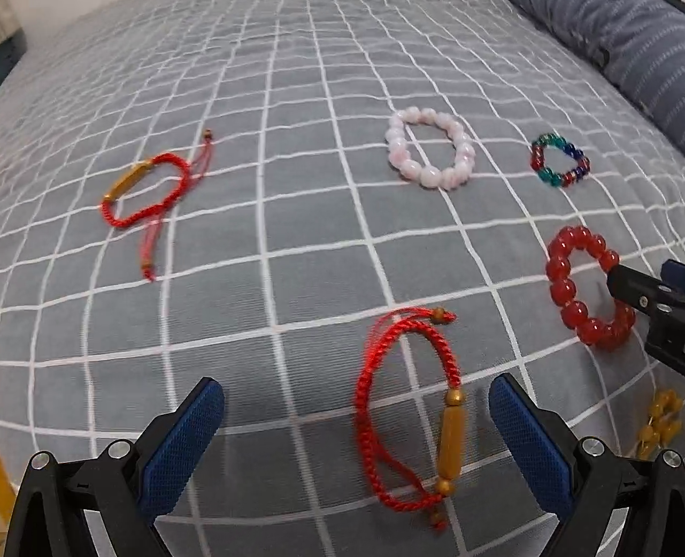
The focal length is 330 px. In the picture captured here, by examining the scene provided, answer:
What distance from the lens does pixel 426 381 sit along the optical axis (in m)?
0.125

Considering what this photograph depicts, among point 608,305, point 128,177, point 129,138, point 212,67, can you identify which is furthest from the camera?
point 212,67

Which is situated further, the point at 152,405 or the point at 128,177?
the point at 128,177

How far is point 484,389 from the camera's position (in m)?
0.123

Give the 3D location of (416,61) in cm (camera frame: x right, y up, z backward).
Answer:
(7.7, 23.5, -29.2)

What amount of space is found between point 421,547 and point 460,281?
11.8cm

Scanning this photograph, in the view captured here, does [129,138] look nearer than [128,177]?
No

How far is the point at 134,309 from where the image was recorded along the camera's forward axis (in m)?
0.135

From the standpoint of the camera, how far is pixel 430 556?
0.291 ft

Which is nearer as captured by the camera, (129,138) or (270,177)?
(270,177)

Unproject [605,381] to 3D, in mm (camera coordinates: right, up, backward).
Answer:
(135, -52, -122)

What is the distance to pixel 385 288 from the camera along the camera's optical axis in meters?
0.143

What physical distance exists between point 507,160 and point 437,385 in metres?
0.163

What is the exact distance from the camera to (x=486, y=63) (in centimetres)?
30.9

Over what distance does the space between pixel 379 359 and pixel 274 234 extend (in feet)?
0.256

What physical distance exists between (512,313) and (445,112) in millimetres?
173

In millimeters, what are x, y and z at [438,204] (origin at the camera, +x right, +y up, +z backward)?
(52, 41, -170)

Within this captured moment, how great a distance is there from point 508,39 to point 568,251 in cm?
47.1

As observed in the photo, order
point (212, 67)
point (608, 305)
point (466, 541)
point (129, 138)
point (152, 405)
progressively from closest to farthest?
point (466, 541) < point (152, 405) < point (608, 305) < point (129, 138) < point (212, 67)

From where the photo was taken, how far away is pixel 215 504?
9.8cm

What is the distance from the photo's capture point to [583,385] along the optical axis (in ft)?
0.399

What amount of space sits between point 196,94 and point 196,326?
236mm

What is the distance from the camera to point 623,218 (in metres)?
0.177
